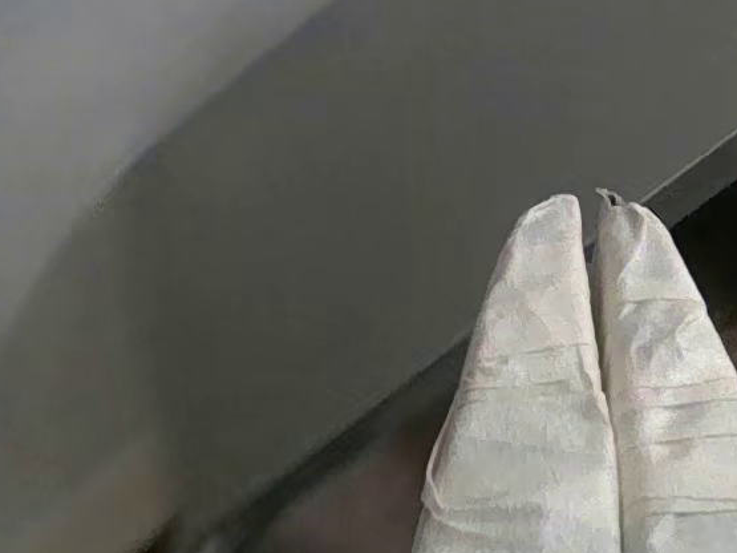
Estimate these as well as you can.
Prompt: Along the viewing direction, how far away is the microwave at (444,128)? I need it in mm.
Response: 403 millimeters

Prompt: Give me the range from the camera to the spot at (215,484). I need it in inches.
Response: 15.1 inches

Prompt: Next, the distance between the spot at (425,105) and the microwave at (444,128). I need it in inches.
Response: 0.9 inches

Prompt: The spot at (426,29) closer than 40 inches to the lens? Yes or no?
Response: yes

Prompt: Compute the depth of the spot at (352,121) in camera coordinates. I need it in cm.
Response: 44.8 centimeters

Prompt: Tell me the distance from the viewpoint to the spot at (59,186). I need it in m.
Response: 0.701 meters

